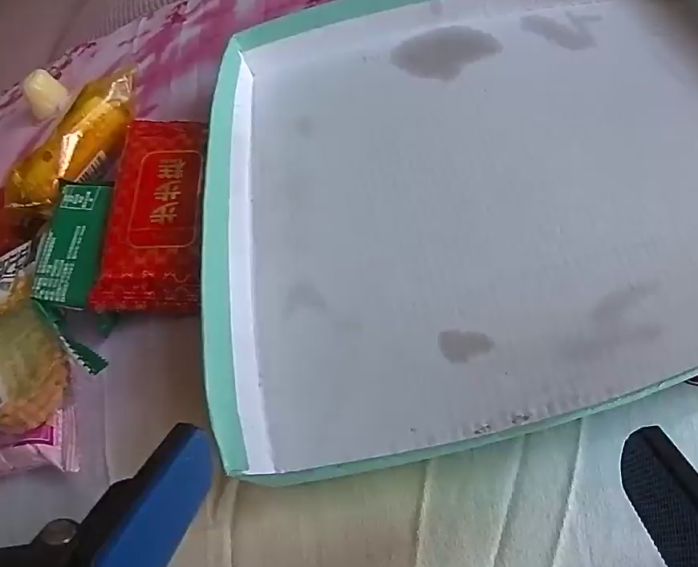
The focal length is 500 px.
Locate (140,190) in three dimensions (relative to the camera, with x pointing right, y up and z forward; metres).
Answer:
(-0.102, 0.044, 0.220)

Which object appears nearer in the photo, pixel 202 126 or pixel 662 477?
pixel 662 477

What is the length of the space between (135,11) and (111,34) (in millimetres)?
49

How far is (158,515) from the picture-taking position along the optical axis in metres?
0.084

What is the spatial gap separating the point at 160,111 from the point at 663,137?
287mm

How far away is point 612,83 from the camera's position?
205 millimetres

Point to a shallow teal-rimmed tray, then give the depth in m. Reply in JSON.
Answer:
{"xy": [224, 166], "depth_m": 0.207}

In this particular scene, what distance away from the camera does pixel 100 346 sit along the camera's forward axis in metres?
0.213

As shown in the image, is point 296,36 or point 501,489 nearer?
point 501,489

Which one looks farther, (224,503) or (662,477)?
(224,503)

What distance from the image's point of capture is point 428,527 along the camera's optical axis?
140mm

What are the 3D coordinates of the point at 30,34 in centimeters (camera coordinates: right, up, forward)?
(-49.1, 36.4, 55.5)

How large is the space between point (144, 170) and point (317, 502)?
0.174 metres

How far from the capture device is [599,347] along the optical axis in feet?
0.501

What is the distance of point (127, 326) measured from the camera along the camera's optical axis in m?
0.214

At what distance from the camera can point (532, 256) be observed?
0.175 m

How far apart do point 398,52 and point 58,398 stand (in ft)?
0.785

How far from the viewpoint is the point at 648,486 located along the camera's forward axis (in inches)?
3.22
